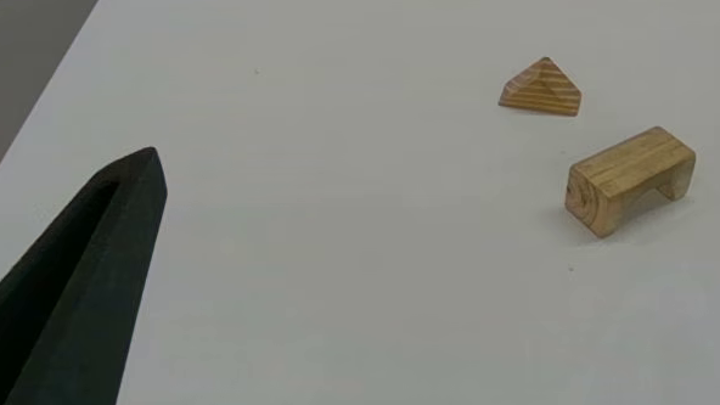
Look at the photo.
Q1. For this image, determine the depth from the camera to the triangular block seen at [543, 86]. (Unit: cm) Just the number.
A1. 47.3

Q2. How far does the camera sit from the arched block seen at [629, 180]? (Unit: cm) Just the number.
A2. 37.8

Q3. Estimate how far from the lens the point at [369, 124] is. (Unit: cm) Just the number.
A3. 47.6

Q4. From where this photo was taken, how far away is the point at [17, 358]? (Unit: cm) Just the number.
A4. 9.0

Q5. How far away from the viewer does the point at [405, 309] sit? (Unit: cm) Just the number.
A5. 36.9

